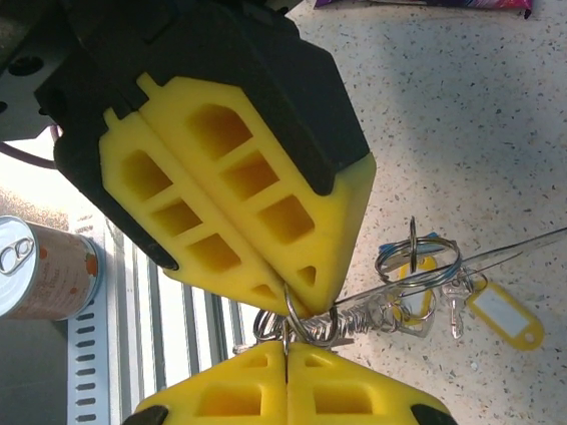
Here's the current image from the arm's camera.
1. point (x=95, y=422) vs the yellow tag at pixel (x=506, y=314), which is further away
point (x=95, y=422)
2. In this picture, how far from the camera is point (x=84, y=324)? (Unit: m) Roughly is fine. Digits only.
0.32
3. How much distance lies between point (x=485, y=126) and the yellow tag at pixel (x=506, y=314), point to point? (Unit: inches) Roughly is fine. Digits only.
5
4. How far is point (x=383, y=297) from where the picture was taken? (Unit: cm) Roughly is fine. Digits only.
26
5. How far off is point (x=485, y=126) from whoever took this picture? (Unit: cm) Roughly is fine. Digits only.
27
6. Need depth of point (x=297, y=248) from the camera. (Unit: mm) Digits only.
84
